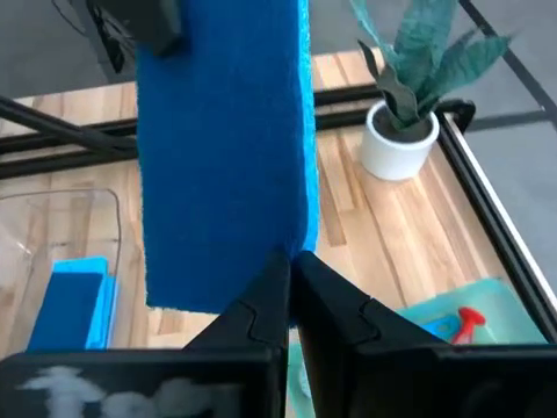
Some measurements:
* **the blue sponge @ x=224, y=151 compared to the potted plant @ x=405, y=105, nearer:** blue sponge
